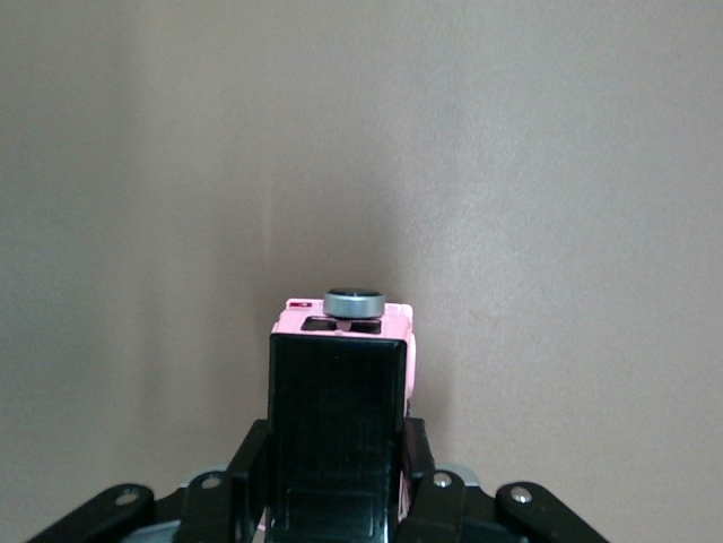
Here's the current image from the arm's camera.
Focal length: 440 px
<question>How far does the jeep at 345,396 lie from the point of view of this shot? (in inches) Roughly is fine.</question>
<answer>5 inches.</answer>
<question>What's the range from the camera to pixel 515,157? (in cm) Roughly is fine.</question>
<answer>The camera is 18 centimeters from pixel 515,157.</answer>
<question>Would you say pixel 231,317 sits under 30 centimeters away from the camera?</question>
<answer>Yes.</answer>
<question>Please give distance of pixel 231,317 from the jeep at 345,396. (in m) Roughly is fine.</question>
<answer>Roughly 0.09 meters.</answer>
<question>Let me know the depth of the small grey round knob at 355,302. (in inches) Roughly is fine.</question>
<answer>I'd estimate 5 inches.</answer>
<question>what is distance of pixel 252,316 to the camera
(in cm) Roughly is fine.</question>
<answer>I'd say 19 centimeters.</answer>
